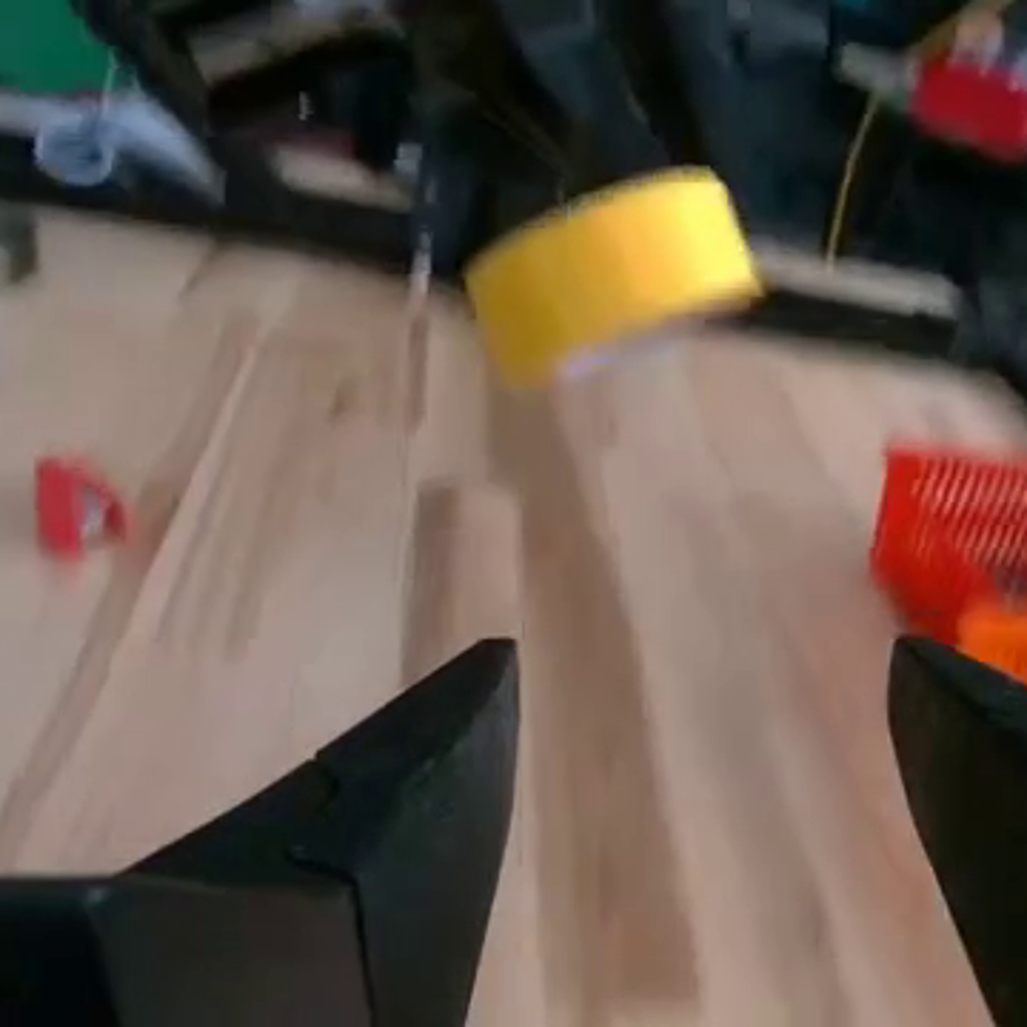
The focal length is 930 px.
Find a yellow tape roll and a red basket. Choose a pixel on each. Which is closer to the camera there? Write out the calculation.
Yellow tape roll: pixel (629, 261), depth ≈ 18.8 cm
Red basket: pixel (965, 503), depth ≈ 44.3 cm
Depths: 18.8 < 44.3
Closer to the camera: yellow tape roll
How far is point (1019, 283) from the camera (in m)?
3.93
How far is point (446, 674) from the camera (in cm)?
9.5
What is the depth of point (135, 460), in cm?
37.0
